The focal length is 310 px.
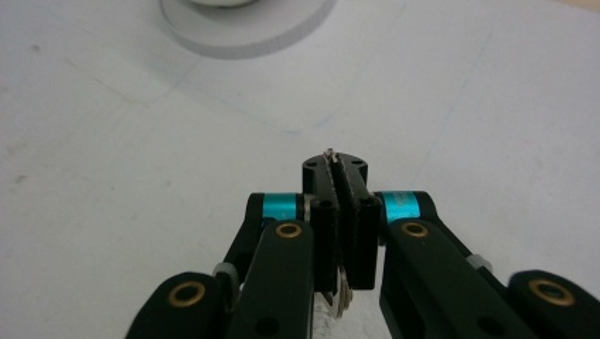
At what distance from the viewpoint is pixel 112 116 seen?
10.01 inches

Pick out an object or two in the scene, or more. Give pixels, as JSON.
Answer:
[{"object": "key", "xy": [343, 301]}]

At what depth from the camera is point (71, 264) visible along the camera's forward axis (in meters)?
0.210

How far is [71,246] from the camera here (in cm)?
21.5

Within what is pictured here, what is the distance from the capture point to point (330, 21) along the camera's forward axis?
0.262m

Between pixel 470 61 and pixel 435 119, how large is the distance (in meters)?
0.057

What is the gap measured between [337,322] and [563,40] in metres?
0.256

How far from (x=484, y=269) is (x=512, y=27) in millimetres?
249

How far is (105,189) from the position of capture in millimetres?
229

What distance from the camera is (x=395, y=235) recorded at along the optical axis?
70 mm

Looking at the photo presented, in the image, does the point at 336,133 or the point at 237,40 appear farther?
the point at 237,40

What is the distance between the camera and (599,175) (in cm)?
18.8

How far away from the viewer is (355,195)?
0.276 ft

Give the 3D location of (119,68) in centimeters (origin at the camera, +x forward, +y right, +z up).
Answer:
(27.4, -16.2, 9.0)

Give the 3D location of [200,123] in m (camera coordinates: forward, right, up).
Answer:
(0.240, -0.077, 0.036)

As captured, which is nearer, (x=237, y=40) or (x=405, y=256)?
(x=405, y=256)

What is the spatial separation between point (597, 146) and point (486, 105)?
69 mm
